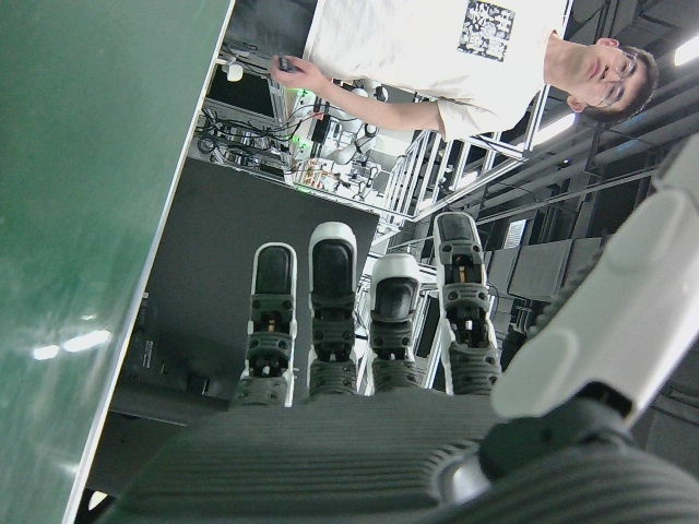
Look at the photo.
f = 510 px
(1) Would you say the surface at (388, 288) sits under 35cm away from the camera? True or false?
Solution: true
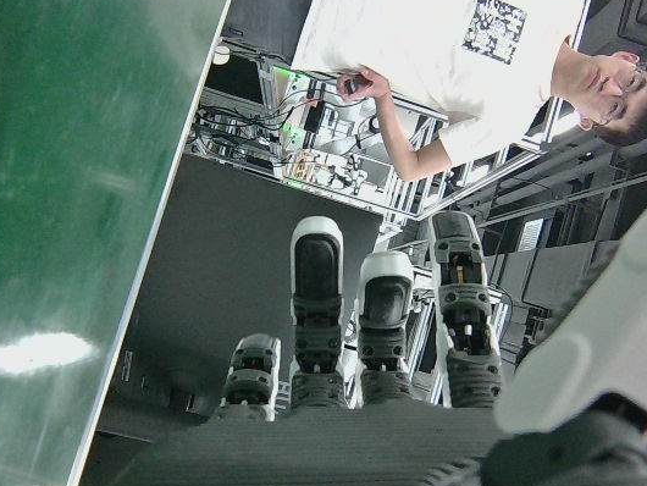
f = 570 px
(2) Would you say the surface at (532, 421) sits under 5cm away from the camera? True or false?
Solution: false
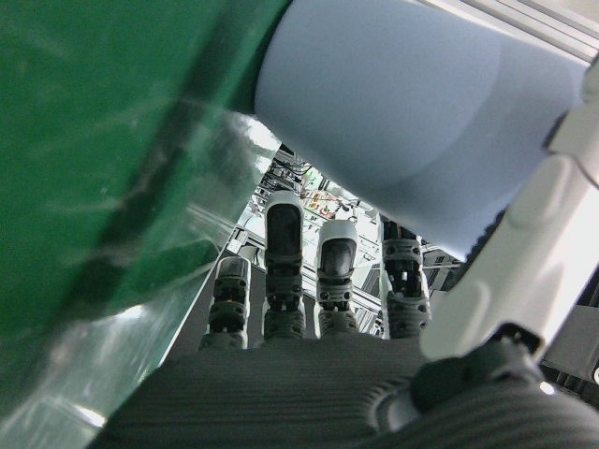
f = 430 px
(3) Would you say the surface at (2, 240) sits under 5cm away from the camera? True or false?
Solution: false
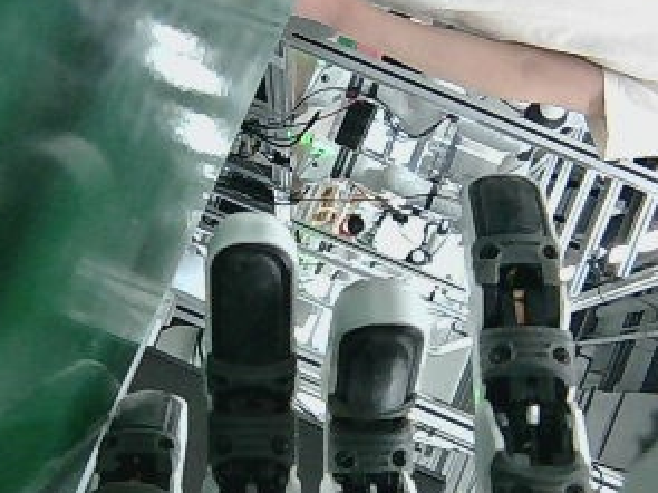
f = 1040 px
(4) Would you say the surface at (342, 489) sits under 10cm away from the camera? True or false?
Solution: false
